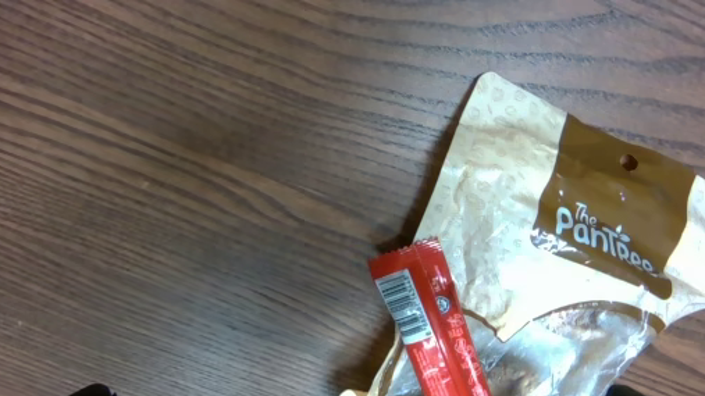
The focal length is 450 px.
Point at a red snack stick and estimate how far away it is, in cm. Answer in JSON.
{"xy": [409, 271], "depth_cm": 20.1}
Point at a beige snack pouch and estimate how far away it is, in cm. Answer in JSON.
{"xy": [594, 238], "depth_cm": 19.3}
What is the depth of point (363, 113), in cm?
20.1
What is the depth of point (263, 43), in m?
0.192
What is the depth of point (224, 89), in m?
0.198
